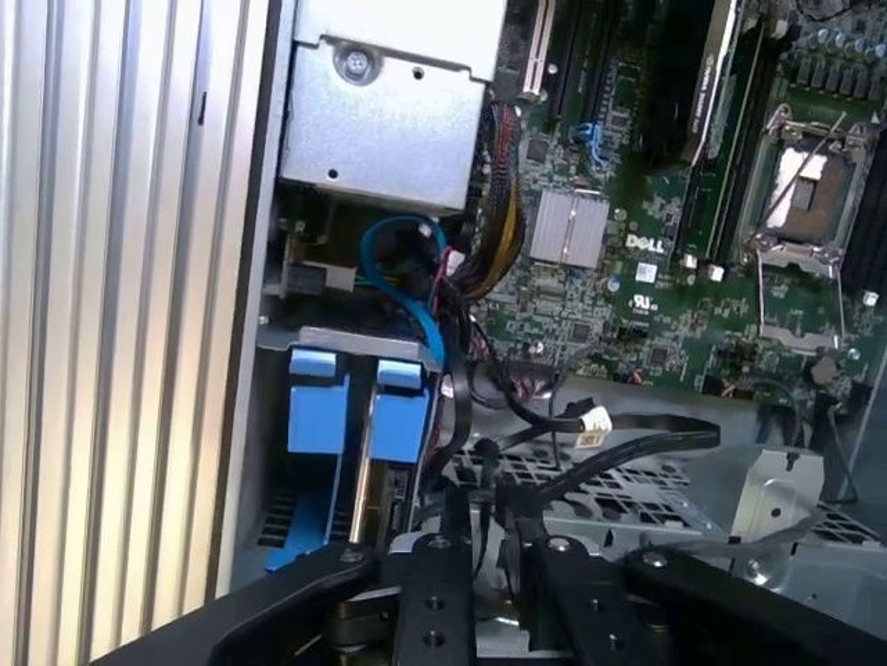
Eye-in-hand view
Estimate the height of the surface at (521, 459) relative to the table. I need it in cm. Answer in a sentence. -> Its height is 4.5 cm.
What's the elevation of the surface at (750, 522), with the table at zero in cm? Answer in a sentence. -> It's 11.5 cm up.
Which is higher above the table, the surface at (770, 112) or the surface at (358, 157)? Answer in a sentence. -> It's the surface at (358, 157).
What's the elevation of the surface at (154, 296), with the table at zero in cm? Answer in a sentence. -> Its height is 0.0 cm.
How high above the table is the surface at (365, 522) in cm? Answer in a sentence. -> It's 15.5 cm up.
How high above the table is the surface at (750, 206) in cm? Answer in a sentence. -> It's 3.8 cm up.
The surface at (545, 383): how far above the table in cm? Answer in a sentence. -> It's 3.3 cm up.
